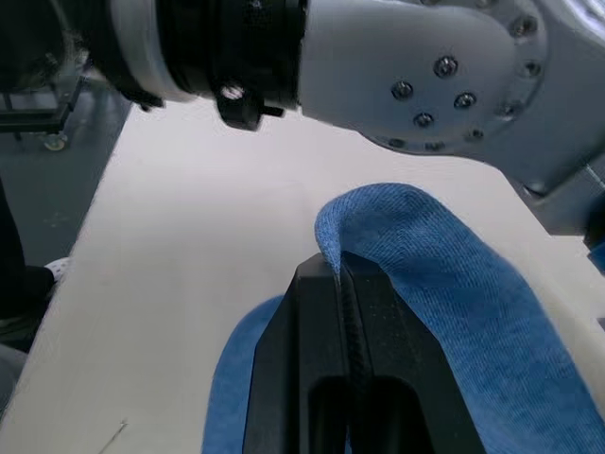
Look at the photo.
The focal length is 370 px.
Input: Which is at less depth: the spot at pixel 145,156 or the spot at pixel 478,73?
Output: The closer one is the spot at pixel 478,73.
Input: Estimate depth: the spot at pixel 387,36.
Output: Somewhere near 3.5 in.
Input: Identify whichever of the spot at pixel 501,53 and the spot at pixel 143,157 lies farther from the camera.
Output: Probably the spot at pixel 143,157.
Input: How far is the spot at pixel 387,36 located from the spot at pixel 254,225?
Output: It comes to 6.4 in.
Input: Find the depth of the spot at pixel 254,225.
Output: Somewhere near 9.4 in.
Input: how far away is the spot at pixel 484,256 from the camera in this shot
Output: The spot at pixel 484,256 sits about 4.0 in away.
